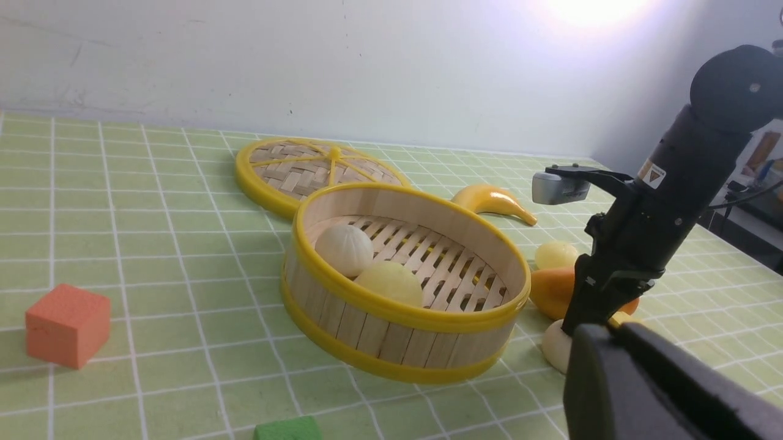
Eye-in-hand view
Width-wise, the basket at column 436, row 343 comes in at 19.3cm.
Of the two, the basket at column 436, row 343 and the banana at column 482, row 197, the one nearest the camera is the basket.
